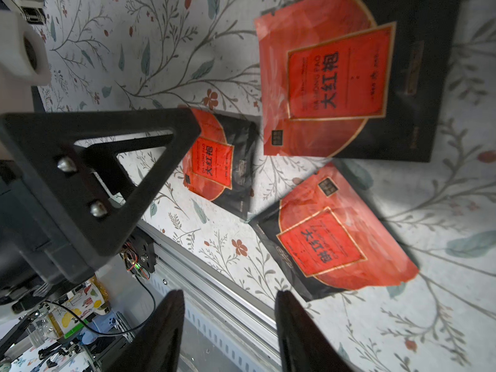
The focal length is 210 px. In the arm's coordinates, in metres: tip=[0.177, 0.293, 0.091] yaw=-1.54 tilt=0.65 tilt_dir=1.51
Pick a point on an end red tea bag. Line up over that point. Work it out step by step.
End red tea bag: at (334, 251)
Going straight down, the gripper lands at: (298, 220)
Offset right in the picture ≈ 0.027 m
Offset up in the picture ≈ -0.013 m
Picture right, in the arm's axes = (cos(yaw), sin(yaw)) = (cos(-1.54), sin(-1.54)) = (0.031, -1.000)
Picture up, in the arm's axes = (-sin(yaw), cos(yaw)) = (1.000, 0.031)
Move = offset right · picture right + offset up · picture up = 0.027 · (0.031, -1.000) + (-0.013) · (1.000, 0.031) = (-0.012, -0.027) m
Target = tip + move = (0.177, 0.293) + (-0.012, -0.027) = (0.165, 0.266) m
Length of the move = √((-0.012)² + (-0.027)²) = 0.030 m
Lined up before moving (within 0.02 m)? 0.030 ≥ 0.02, so no
